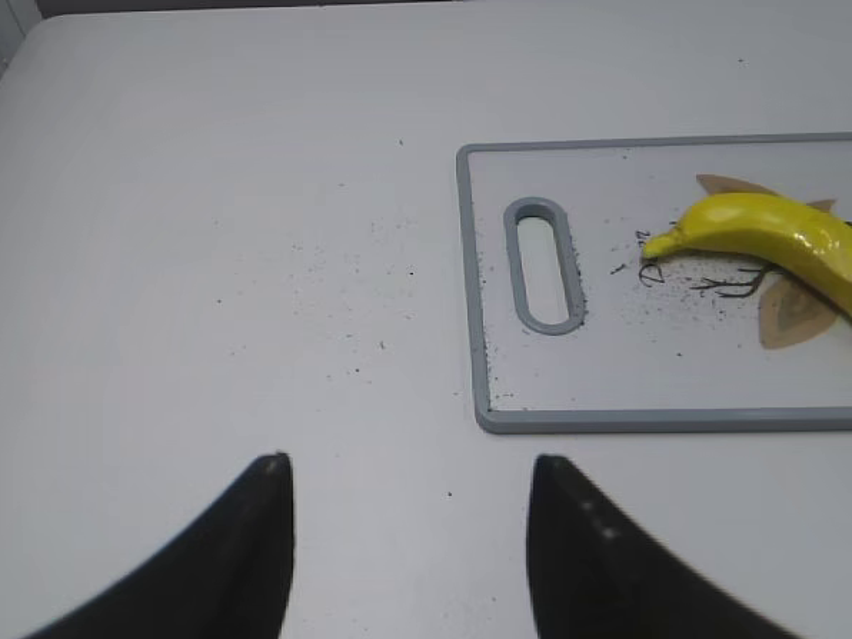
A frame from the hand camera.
forward fingertip travel left to the banana = 29.4 centimeters.
the banana horizontal offset from tool tip = Right 21.0 centimeters.
